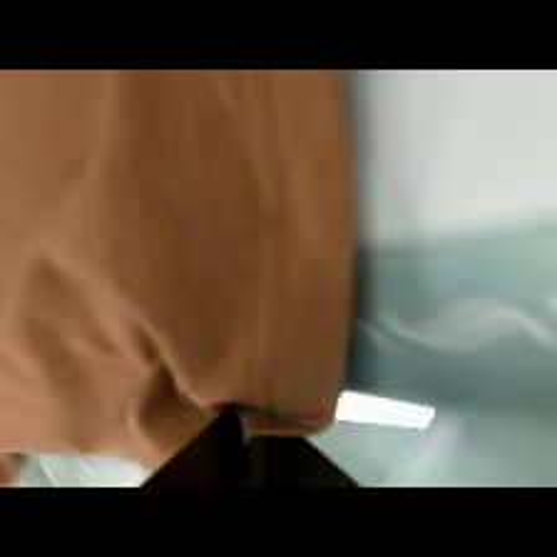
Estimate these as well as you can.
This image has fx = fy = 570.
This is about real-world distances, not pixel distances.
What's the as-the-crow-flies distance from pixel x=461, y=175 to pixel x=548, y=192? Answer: 15 mm.
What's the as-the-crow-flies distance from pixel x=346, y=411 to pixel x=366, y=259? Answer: 53 mm.
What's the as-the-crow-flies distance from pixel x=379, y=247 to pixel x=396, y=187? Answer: 16 mm.
